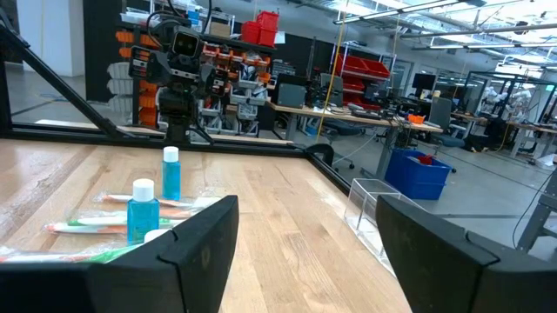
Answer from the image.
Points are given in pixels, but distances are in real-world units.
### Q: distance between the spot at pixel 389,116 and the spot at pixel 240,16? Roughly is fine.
2.97 m

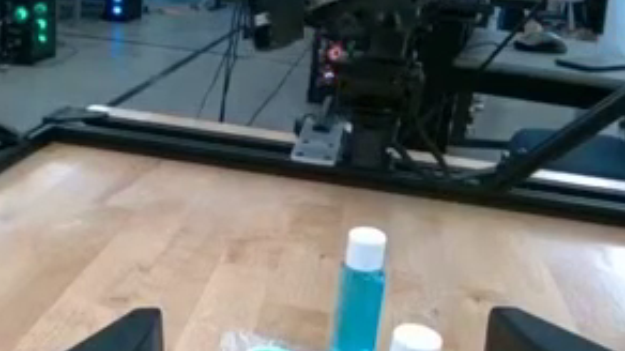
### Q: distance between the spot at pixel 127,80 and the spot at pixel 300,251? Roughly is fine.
4.14 m

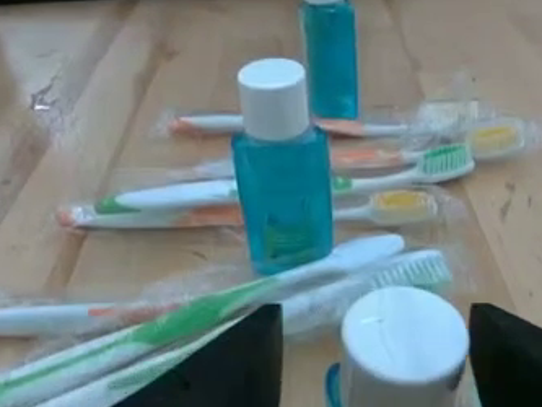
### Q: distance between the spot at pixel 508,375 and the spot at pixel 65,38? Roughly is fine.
0.48 m

